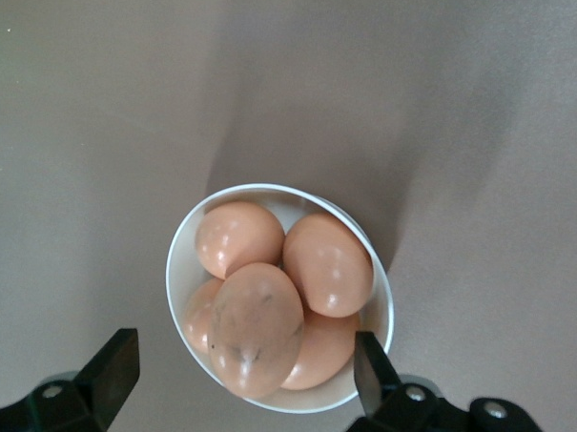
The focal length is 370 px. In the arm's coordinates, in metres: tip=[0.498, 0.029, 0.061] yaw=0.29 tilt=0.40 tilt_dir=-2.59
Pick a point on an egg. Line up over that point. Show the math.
Egg: at (256, 332)
Where the gripper would land: (249, 338)
Offset right in the picture ≈ 0.011 m
Offset up in the picture ≈ 0.016 m
Picture right, in the arm's axes = (cos(yaw), sin(yaw)) = (cos(0.29), sin(0.29)) = (0.958, 0.286)
Picture up, in the arm's axes = (-sin(yaw), cos(yaw)) = (-0.286, 0.958)
Move = offset right · picture right + offset up · picture up = 0.011 · (0.958, 0.286) + 0.016 · (-0.286, 0.958) = (0.006, 0.018) m
New position = tip + move = (0.498, 0.029) + (0.006, 0.018) = (0.504, 0.047) m
Length of the move = √(0.006² + 0.018²) = 0.019 m
Already lined up (within 0.02 m)? 0.019 < 0.02, so yes
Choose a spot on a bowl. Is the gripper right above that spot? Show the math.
Bowl: at (289, 203)
Where the gripper would land: (249, 338)
Offset right in the picture ≈ 0.007 m
Offset up in the picture ≈ 0.056 m
Picture right, in the arm's axes = (cos(yaw), sin(yaw)) = (cos(0.29), sin(0.29)) = (0.958, 0.286)
Picture up, in the arm's axes = (-sin(yaw), cos(yaw)) = (-0.286, 0.958)
Move = offset right · picture right + offset up · picture up = 0.007 · (0.958, 0.286) + 0.056 · (-0.286, 0.958) = (-0.009, 0.056) m
New position = tip + move = (0.498, 0.029) + (-0.009, 0.056) = (0.489, 0.085) m
Length of the move = √((-0.009)² + 0.056²) = 0.057 m
Lined up (within 0.02 m)? 0.057 ≥ 0.02, so no
